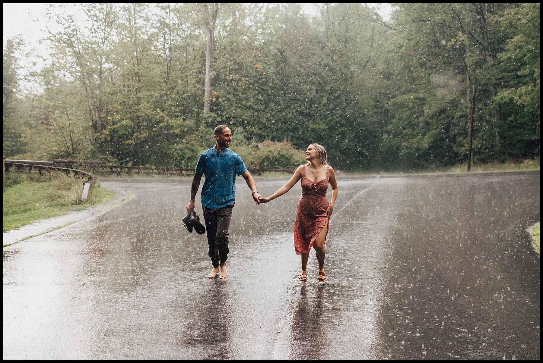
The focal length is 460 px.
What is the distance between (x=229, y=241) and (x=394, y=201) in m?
8.46

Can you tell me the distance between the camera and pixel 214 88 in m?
41.1

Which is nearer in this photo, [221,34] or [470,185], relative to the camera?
[470,185]

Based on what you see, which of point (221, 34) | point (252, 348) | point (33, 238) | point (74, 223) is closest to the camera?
point (252, 348)

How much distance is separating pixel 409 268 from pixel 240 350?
3743 mm

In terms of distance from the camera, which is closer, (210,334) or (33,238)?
(210,334)

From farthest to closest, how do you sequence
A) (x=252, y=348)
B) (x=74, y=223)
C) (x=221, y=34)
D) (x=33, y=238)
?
(x=221, y=34), (x=74, y=223), (x=33, y=238), (x=252, y=348)

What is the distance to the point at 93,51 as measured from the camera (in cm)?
3397

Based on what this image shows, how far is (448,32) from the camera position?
43312mm

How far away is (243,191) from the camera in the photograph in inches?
777

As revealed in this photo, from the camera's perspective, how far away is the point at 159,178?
29.5 m

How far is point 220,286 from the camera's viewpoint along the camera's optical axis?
5.77 metres

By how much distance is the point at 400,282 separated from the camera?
6.06m

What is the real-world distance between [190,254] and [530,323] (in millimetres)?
4997

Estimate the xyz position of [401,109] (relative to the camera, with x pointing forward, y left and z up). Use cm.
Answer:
(4938, -1399, 771)

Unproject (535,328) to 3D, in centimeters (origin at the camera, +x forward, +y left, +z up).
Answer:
(447, -257, -143)

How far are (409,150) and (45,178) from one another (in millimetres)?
38151

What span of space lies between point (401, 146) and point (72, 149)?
34.4 m

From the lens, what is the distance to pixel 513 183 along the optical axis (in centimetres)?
2222

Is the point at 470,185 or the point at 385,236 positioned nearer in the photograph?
the point at 385,236

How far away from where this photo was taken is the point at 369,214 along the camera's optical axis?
12.7 metres

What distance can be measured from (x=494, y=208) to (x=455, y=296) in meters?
9.33

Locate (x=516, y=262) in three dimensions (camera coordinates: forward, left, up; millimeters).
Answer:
(7227, -3850, -1281)
